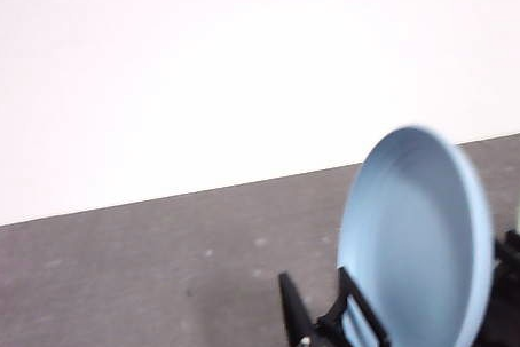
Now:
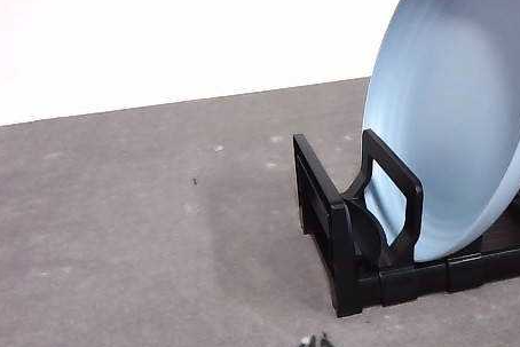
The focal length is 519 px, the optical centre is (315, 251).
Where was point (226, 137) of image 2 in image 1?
[214, 240]
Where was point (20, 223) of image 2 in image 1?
[30, 345]
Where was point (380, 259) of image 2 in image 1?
out of view
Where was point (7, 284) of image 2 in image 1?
out of view
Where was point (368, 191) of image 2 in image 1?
[345, 319]
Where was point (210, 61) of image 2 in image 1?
[197, 160]
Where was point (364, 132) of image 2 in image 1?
[341, 265]
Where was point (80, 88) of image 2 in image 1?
[76, 189]
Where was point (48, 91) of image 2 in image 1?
[45, 192]
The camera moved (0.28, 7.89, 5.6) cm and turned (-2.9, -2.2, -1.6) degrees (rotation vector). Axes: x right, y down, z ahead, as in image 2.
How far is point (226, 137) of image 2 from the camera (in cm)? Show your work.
Match in image 1: (214, 240)
Lens distortion: small
Corrected for the turn = (214, 240) rotated by (2.9, 2.2, 1.6) degrees = (235, 211)
Shift in y = 211 - 137 = 74 px
Pixels from centre = 211 - 251 = -40 px
Depth = (focal length × move down - pixels from centre × move ahead) / shift = (519 × 7.89 - (-40) × 5.6) / 74 = (4094.91 - (-224)) / 74 = 4318.91 / 74 = 58.4 cm
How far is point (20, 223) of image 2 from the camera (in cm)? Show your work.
Match in image 1: (30, 345)
Lens distortion: small
Corrected for the turn = (30, 345) rotated by (2.9, 2.2, 1.6) degrees = (55, 309)
Shift in y = 309 - 223 = 86 px
Pixels from centre = 309 - 251 = 58 px
Depth = (focal length × move down - pixels from centre × move ahead) / shift = (519 × 7.89 - 58 × 5.6) / 86 = (4094.91 - 324.8) / 86 = 3770.11 / 86 = 43.8 cm
